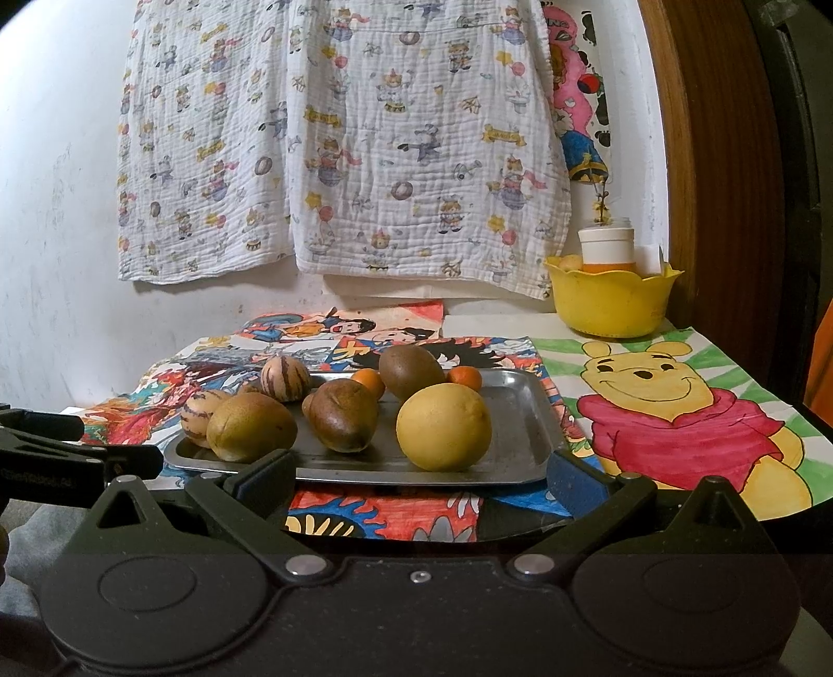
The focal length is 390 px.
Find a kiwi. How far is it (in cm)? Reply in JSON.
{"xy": [409, 370], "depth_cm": 33.8}
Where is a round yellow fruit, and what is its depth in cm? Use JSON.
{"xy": [443, 426], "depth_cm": 22.3}
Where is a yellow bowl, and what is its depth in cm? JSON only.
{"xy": [614, 304], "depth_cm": 45.5}
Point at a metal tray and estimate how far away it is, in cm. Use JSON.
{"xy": [527, 433], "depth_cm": 28.8}
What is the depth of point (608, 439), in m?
0.271
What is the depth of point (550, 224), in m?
0.580
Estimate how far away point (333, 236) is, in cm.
61.5
